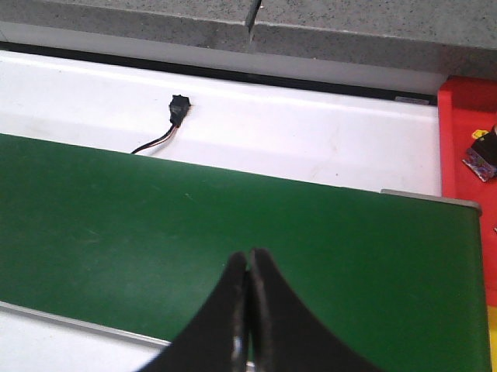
> Of the green belt at (117, 218) and the red tray at (462, 132), which do my fingertips lie closer to?
the green belt
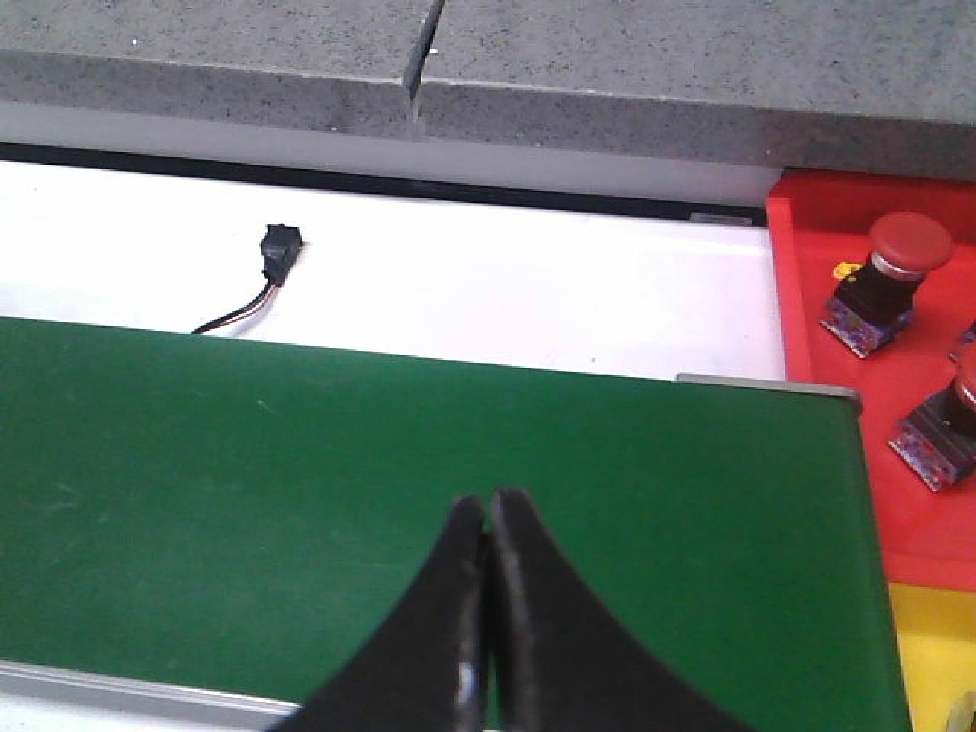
> Of the red button at (891, 264) and the green belt at (305, 490), which do my fingertips lie closer to?
the green belt
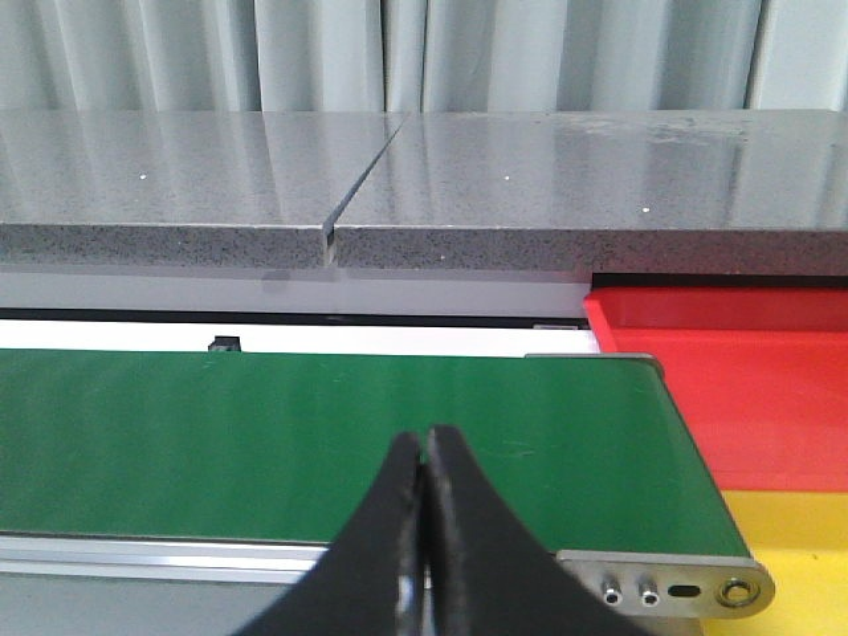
> Of the yellow tray at (794, 558) and the red tray at (742, 384), which do my fingertips lie closer to?
the yellow tray
